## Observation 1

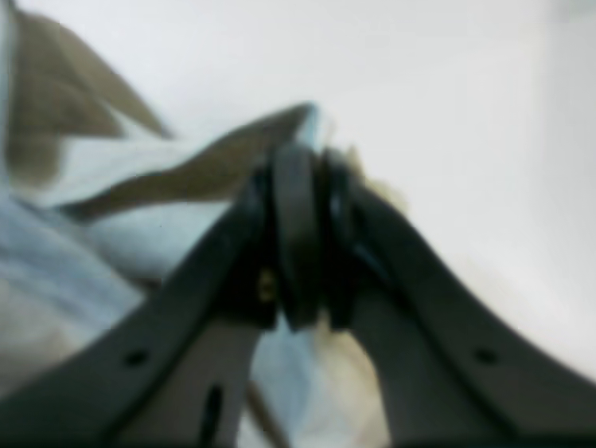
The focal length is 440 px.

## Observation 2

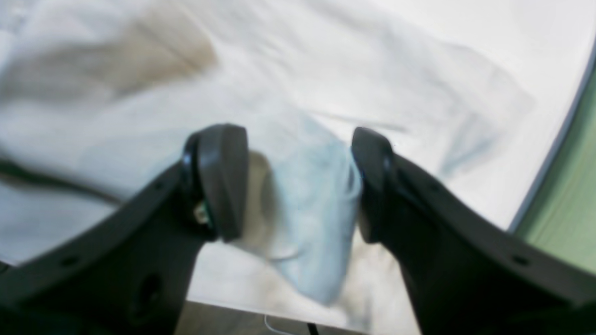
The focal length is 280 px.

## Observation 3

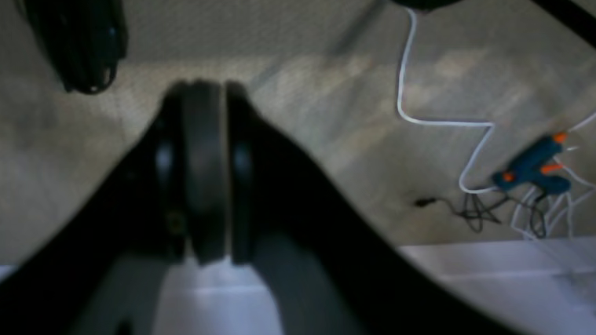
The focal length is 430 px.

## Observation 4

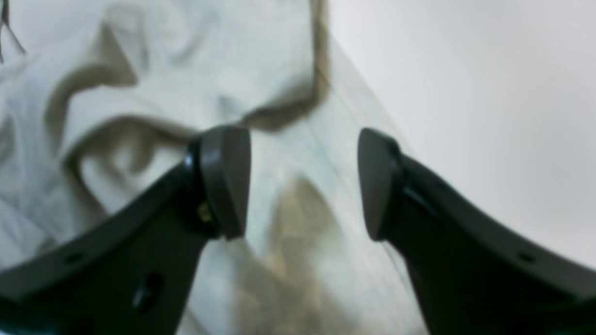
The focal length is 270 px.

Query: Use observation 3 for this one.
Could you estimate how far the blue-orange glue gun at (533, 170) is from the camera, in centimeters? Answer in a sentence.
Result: The camera is 105.3 cm from the blue-orange glue gun at (533, 170).
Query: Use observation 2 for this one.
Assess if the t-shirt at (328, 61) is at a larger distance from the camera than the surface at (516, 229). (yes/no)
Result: No.
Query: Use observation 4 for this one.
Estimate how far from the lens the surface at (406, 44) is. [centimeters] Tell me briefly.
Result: Looks like 13.7 cm.
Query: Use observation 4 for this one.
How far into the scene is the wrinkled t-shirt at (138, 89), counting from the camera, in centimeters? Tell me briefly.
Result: Looks like 16.4 cm.
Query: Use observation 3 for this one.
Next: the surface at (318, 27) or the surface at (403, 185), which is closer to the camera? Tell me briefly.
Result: Should be the surface at (318, 27).
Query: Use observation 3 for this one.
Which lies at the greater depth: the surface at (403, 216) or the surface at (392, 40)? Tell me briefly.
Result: Looks like the surface at (403, 216).
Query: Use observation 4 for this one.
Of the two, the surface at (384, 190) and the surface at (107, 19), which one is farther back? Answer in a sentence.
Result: My answer is the surface at (107, 19).
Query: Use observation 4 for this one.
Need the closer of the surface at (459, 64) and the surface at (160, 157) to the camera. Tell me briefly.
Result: Closer: the surface at (459, 64)
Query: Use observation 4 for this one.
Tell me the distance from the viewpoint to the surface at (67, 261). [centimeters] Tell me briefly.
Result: 5.2 cm.
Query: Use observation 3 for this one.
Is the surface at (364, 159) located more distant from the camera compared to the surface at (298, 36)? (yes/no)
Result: Yes.
